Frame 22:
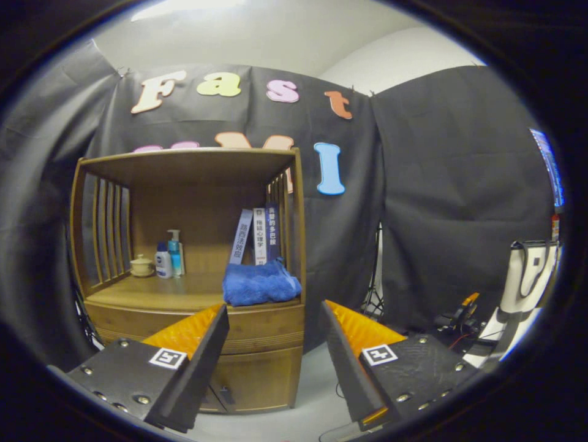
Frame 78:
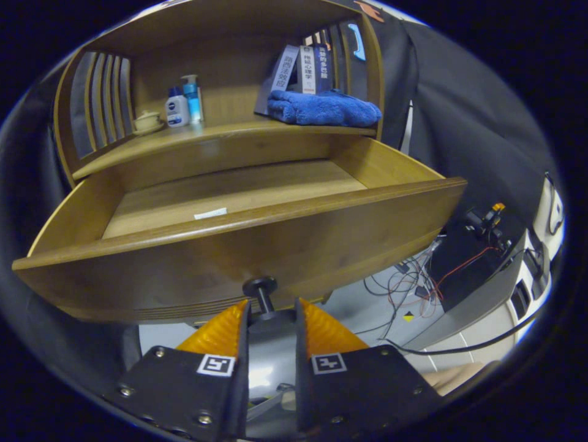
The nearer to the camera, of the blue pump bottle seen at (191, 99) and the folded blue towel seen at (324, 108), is the folded blue towel.
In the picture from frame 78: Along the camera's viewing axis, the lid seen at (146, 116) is 34 cm out.
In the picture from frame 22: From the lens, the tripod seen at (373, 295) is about 125 cm away.
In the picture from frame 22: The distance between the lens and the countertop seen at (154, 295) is 39 cm.
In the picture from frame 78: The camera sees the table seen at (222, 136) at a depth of 24 cm.
